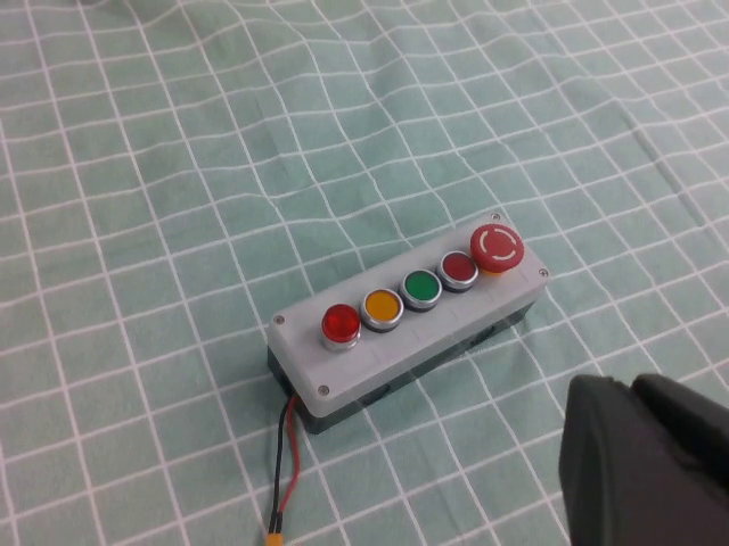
[request] Depth-wise, which is further back, the small round bright-red button switch seen at column 340, row 322 or the white grid seen at column 147, row 204?
[reply] white grid
[request] From where this photo was taken, how far away is the spot at column 125, row 213? Give it in millimetres. Leave out the unit.
[reply] 567
[request] Which of the spot at column 286, row 454 and the spot at column 358, row 44 is the camera farther from?
[reply] spot at column 358, row 44
[request] Looking at this photo, would you say the spot at column 658, row 262 is nearer to the camera than the spot at column 706, row 109?
[reply] yes
[request] In this picture, how far from the camera is the spot at column 415, row 195? Give it in millimetres. Leave out the unit.
[reply] 615
[request] Can you tell how far the spot at column 55, row 48 is from the camera? Give it in millimetres. Leave out the unit.
[reply] 653
[request] Estimate the real-world distance between the spot at column 658, row 262 and the small round bright-red button switch seen at column 340, row 322. Give it in millimetres. Leave out the unit.
[reply] 324
